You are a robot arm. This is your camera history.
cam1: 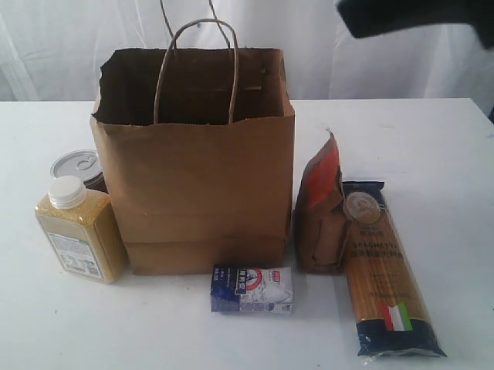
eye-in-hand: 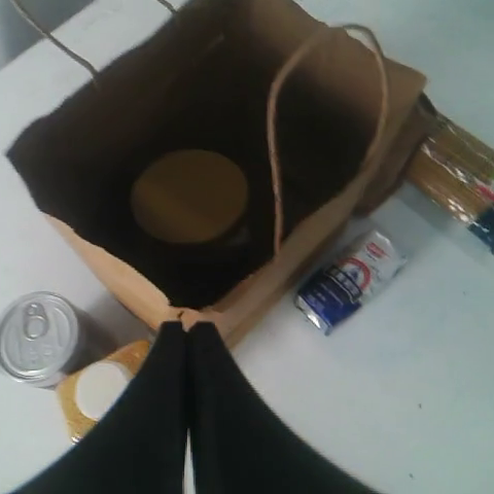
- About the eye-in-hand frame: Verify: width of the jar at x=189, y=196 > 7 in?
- Nope
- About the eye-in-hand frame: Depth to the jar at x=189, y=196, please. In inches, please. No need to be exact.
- It's roughly 16 in from the lens.
